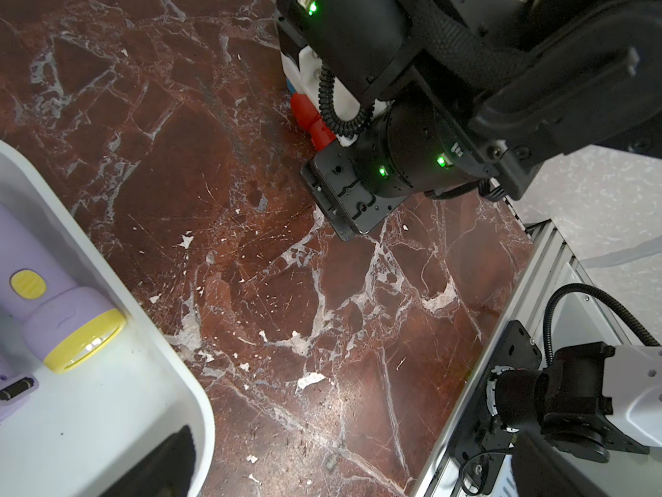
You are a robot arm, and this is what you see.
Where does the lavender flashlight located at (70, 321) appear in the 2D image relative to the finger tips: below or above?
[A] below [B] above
B
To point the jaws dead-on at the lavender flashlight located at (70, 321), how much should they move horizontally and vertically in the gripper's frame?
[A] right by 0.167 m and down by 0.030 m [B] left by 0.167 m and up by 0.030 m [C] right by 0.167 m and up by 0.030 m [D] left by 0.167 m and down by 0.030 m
D
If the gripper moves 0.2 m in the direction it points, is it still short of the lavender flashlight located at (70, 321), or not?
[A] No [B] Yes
A
